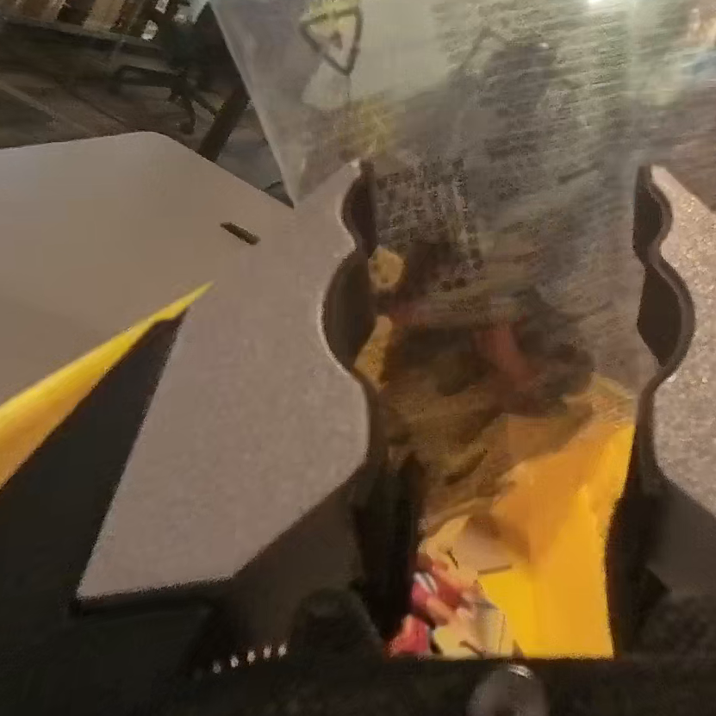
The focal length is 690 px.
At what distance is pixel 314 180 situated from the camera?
147 millimetres

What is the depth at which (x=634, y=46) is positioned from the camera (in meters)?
0.154

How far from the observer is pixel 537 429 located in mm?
169

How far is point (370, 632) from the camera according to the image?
0.064m

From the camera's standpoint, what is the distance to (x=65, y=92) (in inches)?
133.26

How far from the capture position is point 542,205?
153mm

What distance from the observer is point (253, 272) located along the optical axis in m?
0.107

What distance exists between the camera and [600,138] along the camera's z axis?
0.156 metres
